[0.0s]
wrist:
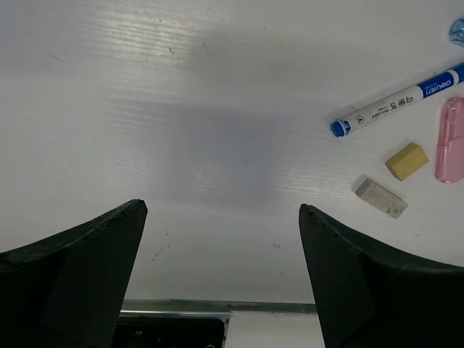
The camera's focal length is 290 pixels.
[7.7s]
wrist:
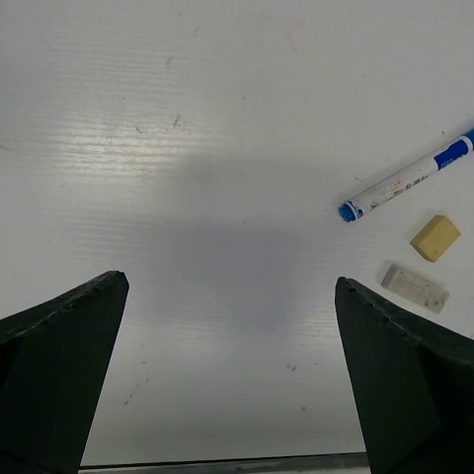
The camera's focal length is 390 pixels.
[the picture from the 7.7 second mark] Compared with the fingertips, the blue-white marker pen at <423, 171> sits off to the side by 14.0 centimetres to the right.
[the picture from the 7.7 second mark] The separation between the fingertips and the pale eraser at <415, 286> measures 21.6 centimetres.
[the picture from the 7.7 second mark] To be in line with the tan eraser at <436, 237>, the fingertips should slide 15.8 centimetres to the right.
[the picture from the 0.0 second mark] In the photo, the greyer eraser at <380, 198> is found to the right of the gripper.
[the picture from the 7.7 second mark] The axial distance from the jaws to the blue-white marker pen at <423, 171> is 14.5 centimetres.
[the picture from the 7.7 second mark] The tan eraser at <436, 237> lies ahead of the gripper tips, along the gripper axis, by 11.5 centimetres.
